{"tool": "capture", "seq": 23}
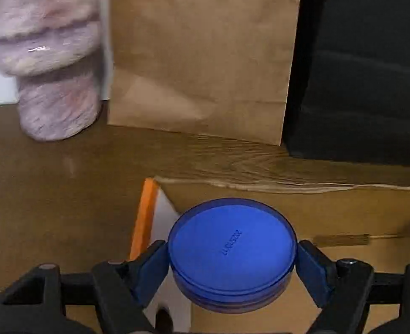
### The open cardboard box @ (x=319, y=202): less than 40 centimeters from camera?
Yes.

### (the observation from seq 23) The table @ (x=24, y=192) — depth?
Approximately 28.6 centimeters.

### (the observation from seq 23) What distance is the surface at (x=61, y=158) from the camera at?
Approximately 32.5 centimeters.

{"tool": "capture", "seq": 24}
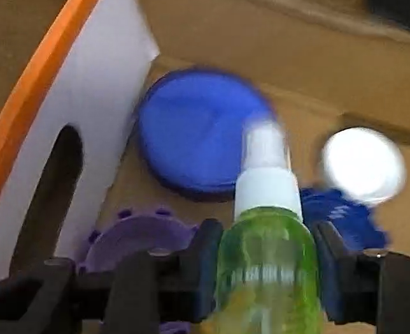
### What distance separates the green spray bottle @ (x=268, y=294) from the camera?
Approximately 12.0 centimeters.

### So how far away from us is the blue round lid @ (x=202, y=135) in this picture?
Approximately 21.1 centimeters.

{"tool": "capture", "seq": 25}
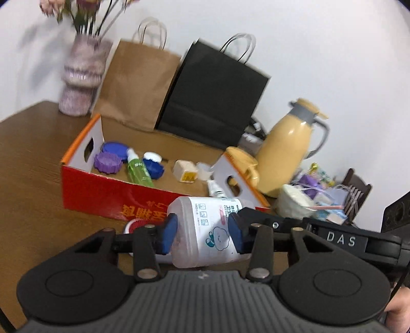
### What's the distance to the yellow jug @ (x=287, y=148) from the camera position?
Approximately 50.6 centimeters.

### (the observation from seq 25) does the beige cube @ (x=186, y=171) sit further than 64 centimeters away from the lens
No.

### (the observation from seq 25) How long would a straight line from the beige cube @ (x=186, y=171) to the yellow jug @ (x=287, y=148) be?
Approximately 30.2 centimeters.

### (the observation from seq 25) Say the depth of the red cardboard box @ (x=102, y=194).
Approximately 20.9 centimeters.

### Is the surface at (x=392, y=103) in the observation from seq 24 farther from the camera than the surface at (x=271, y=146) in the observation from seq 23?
No.

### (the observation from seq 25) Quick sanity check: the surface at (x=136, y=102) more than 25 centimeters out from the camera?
Yes.

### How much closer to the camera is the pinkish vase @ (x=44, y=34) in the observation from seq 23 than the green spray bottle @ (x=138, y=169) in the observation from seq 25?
6.1 centimeters.

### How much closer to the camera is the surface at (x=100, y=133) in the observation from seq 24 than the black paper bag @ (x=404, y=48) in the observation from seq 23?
6.3 centimeters.

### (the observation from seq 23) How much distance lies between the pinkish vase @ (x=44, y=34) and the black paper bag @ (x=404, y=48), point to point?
Approximately 34.9 centimeters.

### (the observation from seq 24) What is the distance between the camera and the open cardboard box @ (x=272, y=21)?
Approximately 20.8 centimeters.

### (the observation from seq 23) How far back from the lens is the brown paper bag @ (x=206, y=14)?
Approximately 28.5 centimeters.

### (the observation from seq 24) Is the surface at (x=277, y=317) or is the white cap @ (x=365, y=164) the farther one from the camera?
The white cap @ (x=365, y=164).

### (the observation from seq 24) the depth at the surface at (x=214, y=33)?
Approximately 22.0 centimeters.

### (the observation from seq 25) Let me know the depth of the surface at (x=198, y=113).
Approximately 52.9 centimeters.

